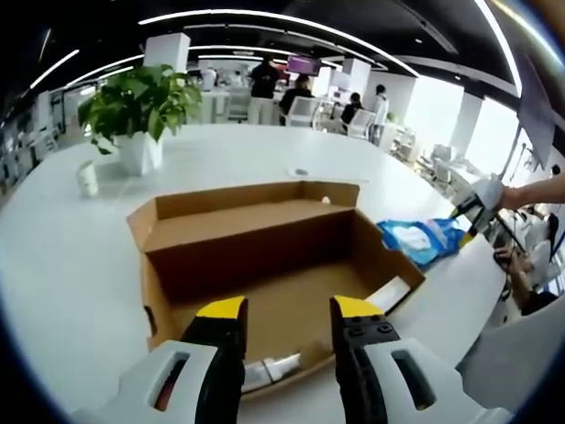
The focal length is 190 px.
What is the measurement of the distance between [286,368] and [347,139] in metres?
1.112

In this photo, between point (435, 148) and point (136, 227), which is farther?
point (435, 148)

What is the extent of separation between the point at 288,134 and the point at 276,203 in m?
0.631

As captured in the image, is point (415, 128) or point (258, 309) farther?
point (415, 128)

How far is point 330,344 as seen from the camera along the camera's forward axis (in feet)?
0.627

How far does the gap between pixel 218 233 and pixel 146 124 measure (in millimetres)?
375

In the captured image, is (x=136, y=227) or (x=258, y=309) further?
(x=258, y=309)

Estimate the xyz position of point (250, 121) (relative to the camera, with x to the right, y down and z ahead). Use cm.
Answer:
(-48.8, -136.3, 269.0)

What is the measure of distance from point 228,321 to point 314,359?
162 mm

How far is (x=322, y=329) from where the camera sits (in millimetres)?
208

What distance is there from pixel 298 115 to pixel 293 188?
2.540 metres

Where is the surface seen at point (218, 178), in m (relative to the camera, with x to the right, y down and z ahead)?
(-0.160, -0.084, 0.465)

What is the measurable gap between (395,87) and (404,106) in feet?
2.478

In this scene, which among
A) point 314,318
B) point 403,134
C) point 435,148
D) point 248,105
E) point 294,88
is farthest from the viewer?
point 403,134

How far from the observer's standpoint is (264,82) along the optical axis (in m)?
2.317

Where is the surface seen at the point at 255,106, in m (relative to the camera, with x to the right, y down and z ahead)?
(-0.412, -1.544, 2.548)

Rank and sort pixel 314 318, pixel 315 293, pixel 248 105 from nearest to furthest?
pixel 314 318, pixel 315 293, pixel 248 105

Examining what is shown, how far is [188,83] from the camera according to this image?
0.421 m

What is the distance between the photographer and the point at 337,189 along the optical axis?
1.067 ft

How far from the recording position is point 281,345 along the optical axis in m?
0.187

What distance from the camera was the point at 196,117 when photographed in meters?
0.472

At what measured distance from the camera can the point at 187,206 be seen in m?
0.307

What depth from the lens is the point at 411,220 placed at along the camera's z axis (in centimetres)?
44.8
